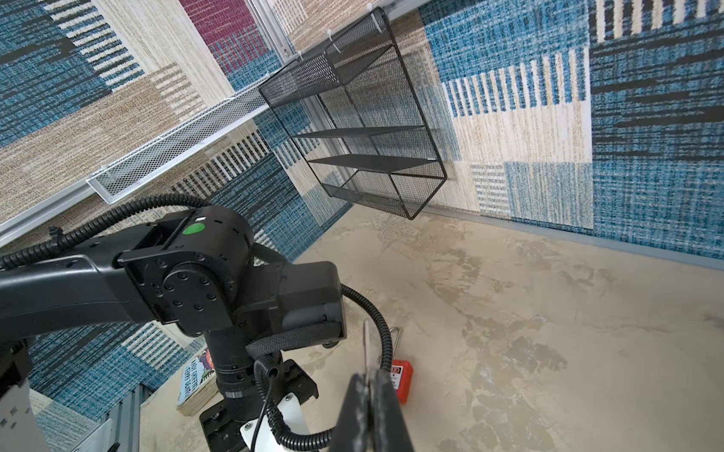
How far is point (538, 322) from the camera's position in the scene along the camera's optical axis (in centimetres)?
37.1

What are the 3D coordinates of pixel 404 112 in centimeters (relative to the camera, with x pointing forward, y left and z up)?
(59.3, -8.8, 21.8)

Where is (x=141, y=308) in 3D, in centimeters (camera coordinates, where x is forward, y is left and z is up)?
(21.2, 15.9, -5.6)

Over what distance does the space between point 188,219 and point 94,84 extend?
0.57 meters

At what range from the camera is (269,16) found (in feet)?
2.32

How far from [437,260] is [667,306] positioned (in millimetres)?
306

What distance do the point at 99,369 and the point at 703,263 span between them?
1080 millimetres

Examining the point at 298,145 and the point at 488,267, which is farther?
the point at 298,145

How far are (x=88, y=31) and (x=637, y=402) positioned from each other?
3.204 ft

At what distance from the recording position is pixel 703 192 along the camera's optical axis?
323 mm

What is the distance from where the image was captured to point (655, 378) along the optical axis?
27.8 cm

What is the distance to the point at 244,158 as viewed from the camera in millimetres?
755

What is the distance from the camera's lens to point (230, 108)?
0.69m

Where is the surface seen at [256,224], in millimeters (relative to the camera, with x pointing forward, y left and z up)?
(799, 287, 3)

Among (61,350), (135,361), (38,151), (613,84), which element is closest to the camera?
(613,84)

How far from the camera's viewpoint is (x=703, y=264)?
13.18 inches

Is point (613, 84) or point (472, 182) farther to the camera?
point (472, 182)

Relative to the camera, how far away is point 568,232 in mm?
462

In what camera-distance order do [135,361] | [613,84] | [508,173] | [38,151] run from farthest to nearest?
1. [135,361]
2. [38,151]
3. [508,173]
4. [613,84]

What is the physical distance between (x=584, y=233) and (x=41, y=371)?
1.06m

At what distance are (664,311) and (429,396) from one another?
0.935ft

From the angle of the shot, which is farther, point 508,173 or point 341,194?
point 341,194

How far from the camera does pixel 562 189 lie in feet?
1.46
